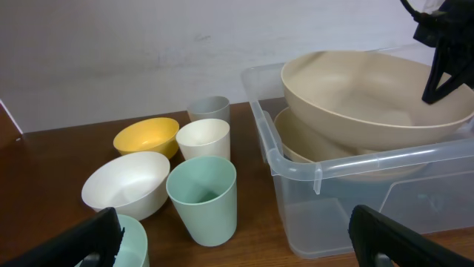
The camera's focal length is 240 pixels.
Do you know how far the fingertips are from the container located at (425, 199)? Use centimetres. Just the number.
19.8
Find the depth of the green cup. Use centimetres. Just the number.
29.5
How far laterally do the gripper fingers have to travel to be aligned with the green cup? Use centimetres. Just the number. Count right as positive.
-4.4
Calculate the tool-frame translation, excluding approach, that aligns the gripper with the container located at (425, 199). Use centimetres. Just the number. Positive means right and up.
16.3, -6.9
